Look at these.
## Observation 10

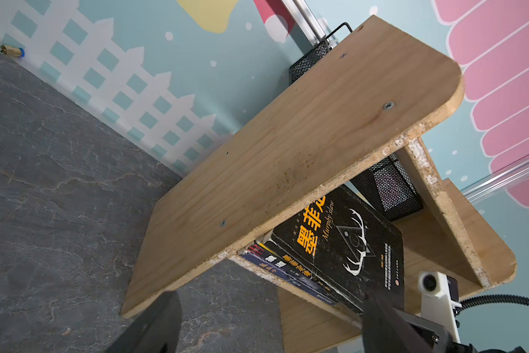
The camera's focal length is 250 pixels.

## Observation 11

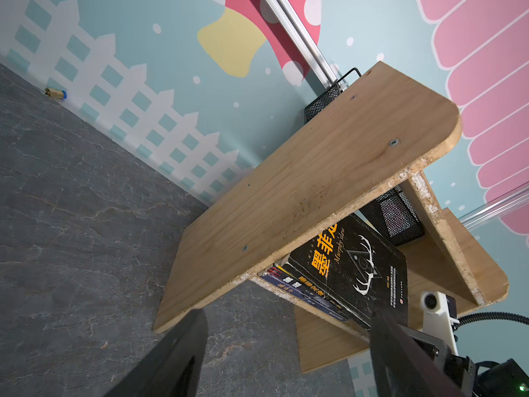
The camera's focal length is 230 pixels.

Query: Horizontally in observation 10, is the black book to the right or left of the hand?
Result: right
